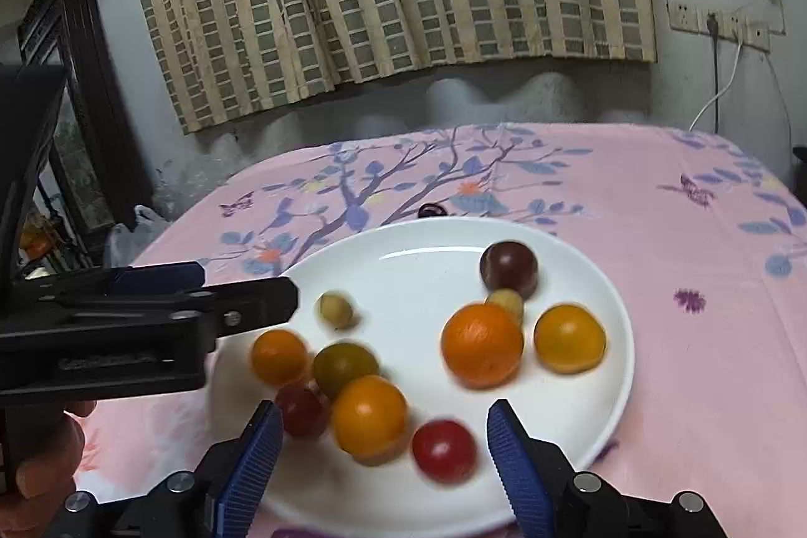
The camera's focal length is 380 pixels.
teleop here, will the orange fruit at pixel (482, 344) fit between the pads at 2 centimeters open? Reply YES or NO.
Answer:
NO.
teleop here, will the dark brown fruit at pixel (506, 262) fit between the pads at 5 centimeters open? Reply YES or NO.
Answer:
YES.
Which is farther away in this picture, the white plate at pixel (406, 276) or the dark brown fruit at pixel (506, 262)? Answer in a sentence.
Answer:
In this photo, of the white plate at pixel (406, 276) and the dark brown fruit at pixel (506, 262), the more distant one is the white plate.
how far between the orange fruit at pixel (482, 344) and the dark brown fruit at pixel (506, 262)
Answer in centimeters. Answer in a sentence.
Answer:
The estimated distance from the dark brown fruit at pixel (506, 262) to the orange fruit at pixel (482, 344) is 7.6 centimeters.
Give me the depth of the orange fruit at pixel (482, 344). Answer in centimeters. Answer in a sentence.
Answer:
Relative to the camera, the orange fruit at pixel (482, 344) sits at a depth of 18.7 centimeters.
